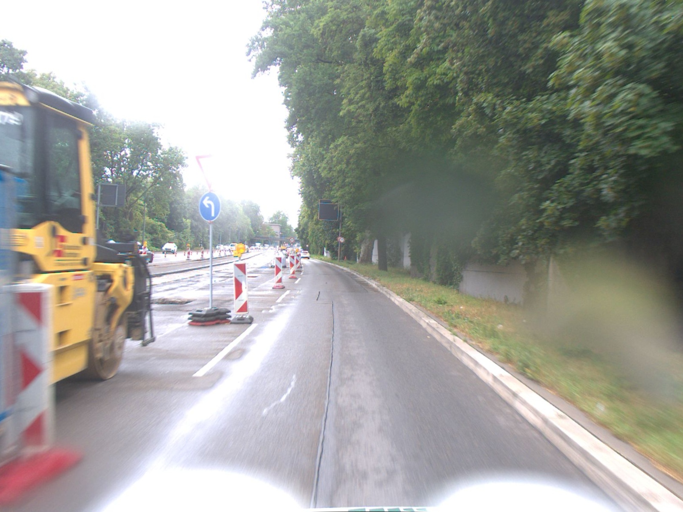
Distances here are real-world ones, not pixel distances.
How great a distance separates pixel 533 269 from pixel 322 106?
24.7 m

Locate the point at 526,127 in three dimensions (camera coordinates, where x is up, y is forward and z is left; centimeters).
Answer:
(236, 1318, -357)

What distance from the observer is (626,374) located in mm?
7827

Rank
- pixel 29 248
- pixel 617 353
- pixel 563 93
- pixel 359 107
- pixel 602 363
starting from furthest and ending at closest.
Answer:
pixel 359 107 → pixel 563 93 → pixel 617 353 → pixel 602 363 → pixel 29 248

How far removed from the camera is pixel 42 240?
625 cm

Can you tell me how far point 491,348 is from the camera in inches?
402

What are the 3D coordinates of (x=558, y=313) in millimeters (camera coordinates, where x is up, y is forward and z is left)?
(-1393, 17232, -5489)

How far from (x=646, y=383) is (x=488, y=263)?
1670cm

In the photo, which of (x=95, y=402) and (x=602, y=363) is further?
(x=602, y=363)

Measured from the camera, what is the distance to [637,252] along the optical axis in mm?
15355

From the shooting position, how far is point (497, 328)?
39.8 feet

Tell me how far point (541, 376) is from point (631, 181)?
13.5ft

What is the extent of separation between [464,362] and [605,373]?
7.43 ft

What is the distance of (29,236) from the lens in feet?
20.0

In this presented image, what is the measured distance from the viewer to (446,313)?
14673 millimetres

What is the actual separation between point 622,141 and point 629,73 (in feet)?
3.29

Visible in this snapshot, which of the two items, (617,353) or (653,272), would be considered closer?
(617,353)

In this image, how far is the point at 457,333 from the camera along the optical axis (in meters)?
11.7

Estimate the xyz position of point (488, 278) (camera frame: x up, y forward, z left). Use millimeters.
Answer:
(-793, 25143, -5392)

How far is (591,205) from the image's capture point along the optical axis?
1186 centimetres

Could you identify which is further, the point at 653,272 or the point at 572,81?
the point at 653,272

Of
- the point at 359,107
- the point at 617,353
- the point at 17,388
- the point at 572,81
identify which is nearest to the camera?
the point at 17,388

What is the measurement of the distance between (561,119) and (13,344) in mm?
10030
